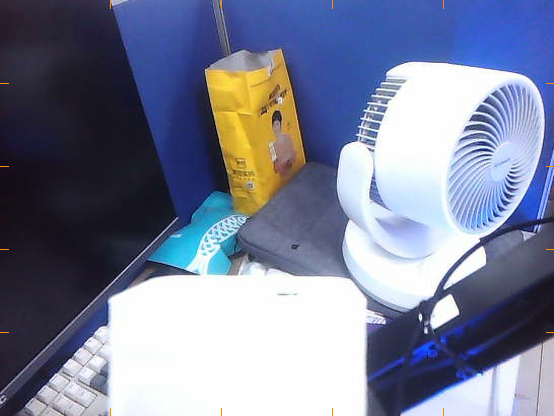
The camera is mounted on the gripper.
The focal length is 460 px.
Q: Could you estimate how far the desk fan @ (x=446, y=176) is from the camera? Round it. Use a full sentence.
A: The distance from the camera to the desk fan @ (x=446, y=176) is 47 cm.
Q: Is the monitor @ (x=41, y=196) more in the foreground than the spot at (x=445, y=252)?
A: yep
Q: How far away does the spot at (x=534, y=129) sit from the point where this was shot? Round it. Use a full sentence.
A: The distance from the camera to the spot at (x=534, y=129) is 54 cm.
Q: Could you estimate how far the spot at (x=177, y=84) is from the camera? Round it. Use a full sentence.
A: Along the camera's viewing axis, the spot at (x=177, y=84) is 81 cm out.
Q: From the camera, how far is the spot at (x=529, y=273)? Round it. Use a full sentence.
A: From the look of it, the spot at (x=529, y=273) is 28 cm from the camera.
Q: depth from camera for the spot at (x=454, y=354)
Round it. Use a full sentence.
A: The spot at (x=454, y=354) lies at roughly 28 cm from the camera.
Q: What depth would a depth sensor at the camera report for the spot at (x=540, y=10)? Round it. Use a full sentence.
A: Seen from the camera, the spot at (x=540, y=10) lies at a depth of 61 cm.
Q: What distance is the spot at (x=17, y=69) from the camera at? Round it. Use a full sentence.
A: The estimated depth of the spot at (x=17, y=69) from the camera is 42 cm.
